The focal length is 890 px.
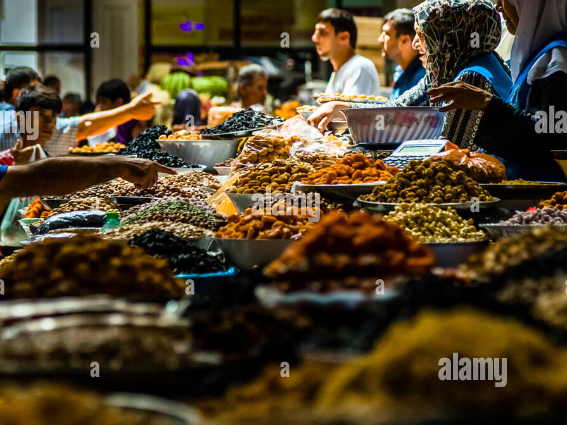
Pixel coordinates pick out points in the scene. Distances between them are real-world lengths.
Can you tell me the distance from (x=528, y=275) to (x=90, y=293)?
703 millimetres

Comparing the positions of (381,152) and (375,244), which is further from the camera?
(381,152)

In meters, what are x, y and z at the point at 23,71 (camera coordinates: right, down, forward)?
(-1.77, -0.96, 6.06)

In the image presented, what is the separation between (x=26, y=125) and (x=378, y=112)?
8.39ft

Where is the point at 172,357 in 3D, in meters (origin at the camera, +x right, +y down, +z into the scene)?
(-0.15, 0.20, 1.21)

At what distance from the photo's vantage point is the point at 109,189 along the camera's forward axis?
3701 millimetres

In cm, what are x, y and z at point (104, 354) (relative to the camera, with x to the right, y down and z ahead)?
(-24, 19, 119)

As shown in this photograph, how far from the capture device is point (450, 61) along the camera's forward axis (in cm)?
362

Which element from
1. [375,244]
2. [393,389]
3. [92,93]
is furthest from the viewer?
[92,93]

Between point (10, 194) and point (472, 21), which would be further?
point (472, 21)

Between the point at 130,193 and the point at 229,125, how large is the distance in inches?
38.9

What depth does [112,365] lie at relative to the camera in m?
1.18

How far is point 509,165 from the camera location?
313cm

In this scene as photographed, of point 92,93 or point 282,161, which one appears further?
point 92,93

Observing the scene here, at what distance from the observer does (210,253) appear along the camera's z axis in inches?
92.0

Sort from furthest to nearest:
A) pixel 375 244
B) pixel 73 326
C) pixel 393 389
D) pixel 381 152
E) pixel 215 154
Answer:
pixel 215 154 > pixel 381 152 > pixel 375 244 > pixel 73 326 > pixel 393 389

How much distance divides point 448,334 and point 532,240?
2.08 ft

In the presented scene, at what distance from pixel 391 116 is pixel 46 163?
119 cm

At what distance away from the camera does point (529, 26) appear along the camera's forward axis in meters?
3.08

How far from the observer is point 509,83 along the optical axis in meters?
3.61

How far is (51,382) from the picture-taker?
3.78 feet

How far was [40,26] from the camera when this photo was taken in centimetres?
1295

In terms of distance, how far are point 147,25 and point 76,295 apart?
11952 mm
